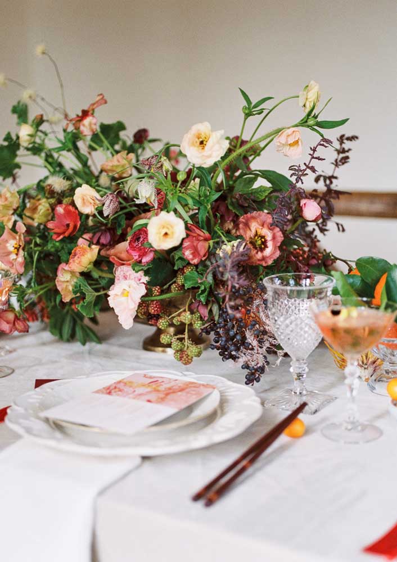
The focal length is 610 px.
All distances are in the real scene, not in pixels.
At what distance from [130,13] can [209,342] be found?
2.51 m

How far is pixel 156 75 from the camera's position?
3.25 metres

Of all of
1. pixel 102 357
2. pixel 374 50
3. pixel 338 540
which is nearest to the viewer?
pixel 338 540

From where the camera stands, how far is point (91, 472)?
2.26ft

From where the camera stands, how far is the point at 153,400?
0.80 meters

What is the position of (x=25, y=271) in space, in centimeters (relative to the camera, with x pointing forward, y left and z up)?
(125, 36, 2)

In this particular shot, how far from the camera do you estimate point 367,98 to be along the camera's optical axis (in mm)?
2781

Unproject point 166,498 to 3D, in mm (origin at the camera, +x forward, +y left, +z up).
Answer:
(640, 34, -228)

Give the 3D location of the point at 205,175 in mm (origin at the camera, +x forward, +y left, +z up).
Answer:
(1027, -12, 178)

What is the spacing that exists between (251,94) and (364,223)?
87cm

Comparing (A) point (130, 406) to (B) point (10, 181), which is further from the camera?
(B) point (10, 181)

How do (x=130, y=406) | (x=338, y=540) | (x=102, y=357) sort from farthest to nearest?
(x=102, y=357), (x=130, y=406), (x=338, y=540)

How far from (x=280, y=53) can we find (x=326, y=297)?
2.34 m

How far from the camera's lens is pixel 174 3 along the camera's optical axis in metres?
3.15

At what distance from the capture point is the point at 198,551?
0.59 metres

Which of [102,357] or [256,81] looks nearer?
[102,357]

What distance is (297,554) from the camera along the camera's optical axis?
0.54 metres

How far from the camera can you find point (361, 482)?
67 centimetres

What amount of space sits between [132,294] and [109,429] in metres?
0.34

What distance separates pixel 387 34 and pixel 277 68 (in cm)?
53

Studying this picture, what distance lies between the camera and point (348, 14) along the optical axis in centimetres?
274

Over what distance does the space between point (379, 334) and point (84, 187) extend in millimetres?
582

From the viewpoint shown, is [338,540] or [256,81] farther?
[256,81]
